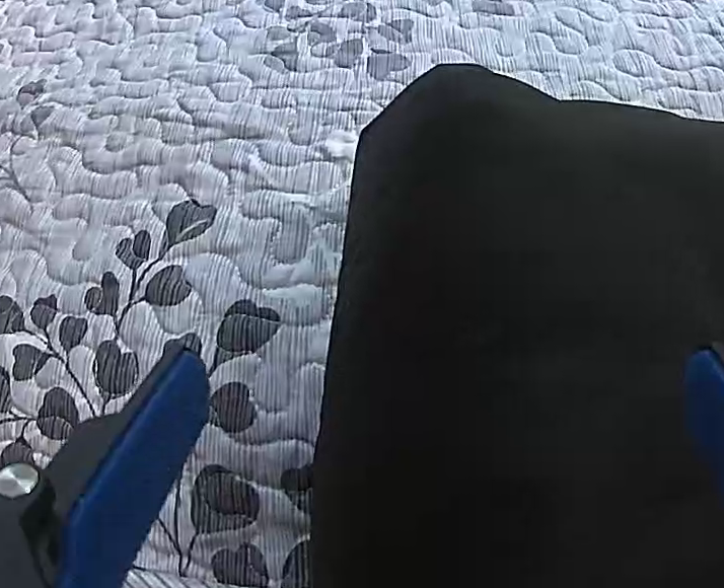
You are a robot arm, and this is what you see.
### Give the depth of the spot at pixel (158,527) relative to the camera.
Its depth is about 9.0 in.

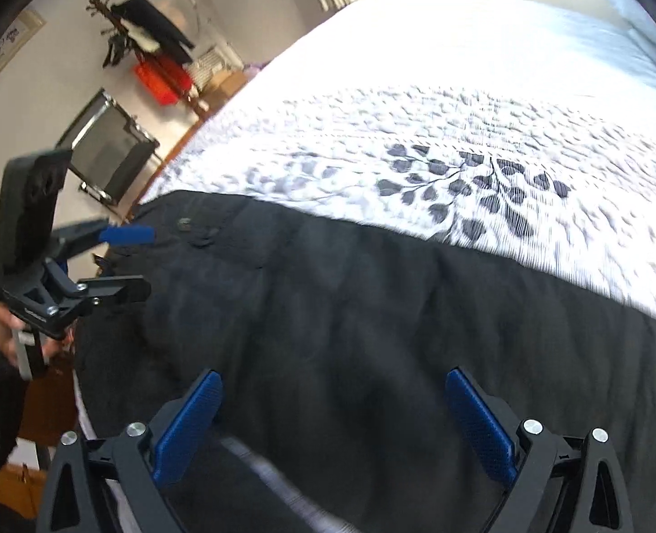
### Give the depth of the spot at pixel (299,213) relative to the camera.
Its depth is about 9.4 in.

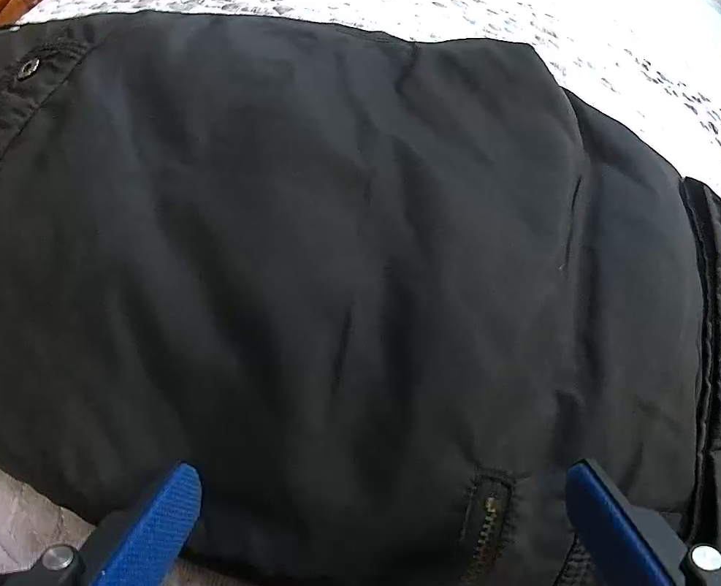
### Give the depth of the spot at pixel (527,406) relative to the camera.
Its depth is about 4.7 in.

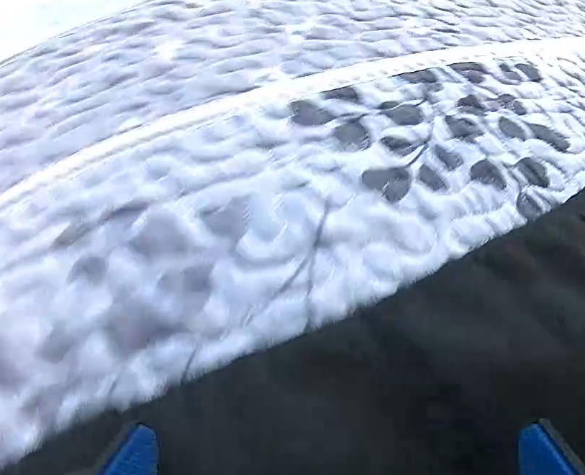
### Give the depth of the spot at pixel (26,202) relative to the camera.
Its depth is about 7.4 in.

